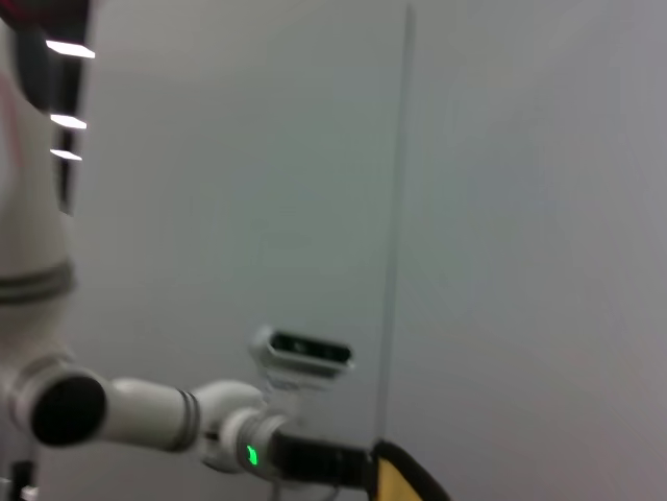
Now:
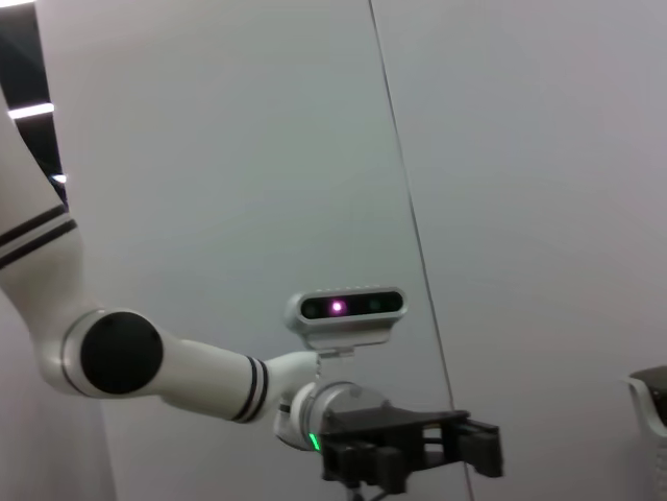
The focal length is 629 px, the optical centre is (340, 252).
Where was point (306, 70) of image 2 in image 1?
[334, 159]
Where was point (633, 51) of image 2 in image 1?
[621, 239]
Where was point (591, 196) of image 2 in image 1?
[547, 354]
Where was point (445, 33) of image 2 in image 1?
[466, 169]
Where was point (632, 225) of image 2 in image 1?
[573, 392]
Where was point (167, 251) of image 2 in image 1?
[150, 282]
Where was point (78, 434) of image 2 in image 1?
out of view
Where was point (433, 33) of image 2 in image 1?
[455, 165]
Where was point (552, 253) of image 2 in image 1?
[498, 394]
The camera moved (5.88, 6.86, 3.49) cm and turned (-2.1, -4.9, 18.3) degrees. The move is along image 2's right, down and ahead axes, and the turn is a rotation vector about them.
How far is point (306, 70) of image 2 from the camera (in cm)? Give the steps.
Same point in image 1: (334, 159)
Lens distortion: small
Corrected for the turn = (334, 159) rotated by (2.1, 4.9, -18.3) degrees = (354, 134)
Parallax in y = 134 − 70 = 64 px
Pixels from centre = 134 − 252 = -118 px
Depth = (focal length × move down − pixels from centre × move ahead) / parallax = (629 × 6.86 − (-118) × 3.49) / 64 = (4314.94 − (-411.82)) / 64 = 4726.76 / 64 = 73.9 cm
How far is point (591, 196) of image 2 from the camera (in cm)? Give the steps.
Same point in image 1: (547, 354)
Lens distortion: small
Corrected for the turn = (547, 354) rotated by (2.1, 4.9, -18.3) degrees = (626, 253)
Parallax in y = 253 − 196 = 57 px
Pixels from centre = 253 − 252 = 1 px
Depth = (focal length × move down − pixels from centre × move ahead) / parallax = (629 × 6.86 − 1 × 3.49) / 57 = (4314.94 − 3.49) / 57 = 4311.45 / 57 = 75.6 cm
